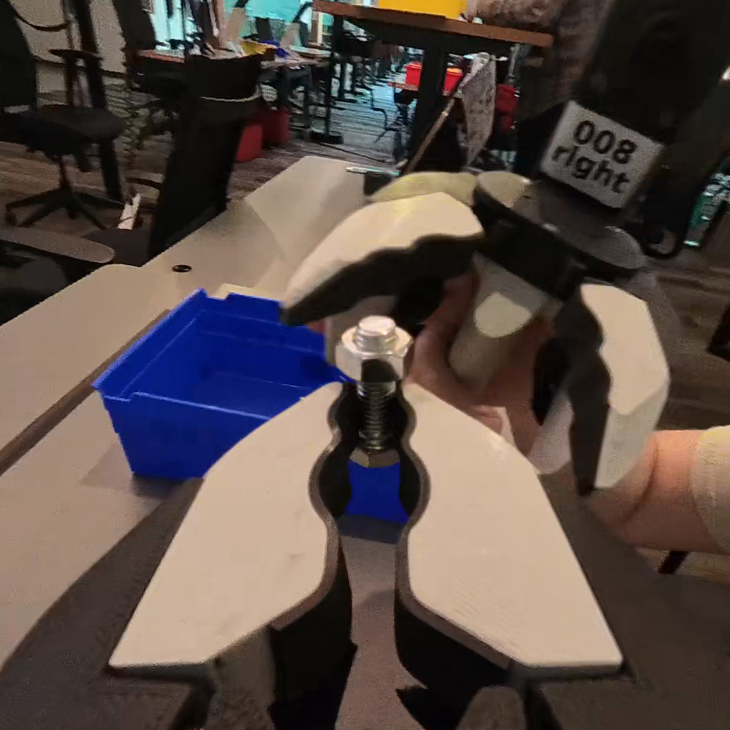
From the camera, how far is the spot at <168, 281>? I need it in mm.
837 millimeters
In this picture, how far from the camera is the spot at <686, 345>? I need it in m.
2.565 meters
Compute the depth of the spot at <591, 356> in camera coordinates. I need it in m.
0.143 meters
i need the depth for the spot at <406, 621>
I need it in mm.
67 millimeters
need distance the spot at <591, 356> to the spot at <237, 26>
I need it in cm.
504.4 centimeters
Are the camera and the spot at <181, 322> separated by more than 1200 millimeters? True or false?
false
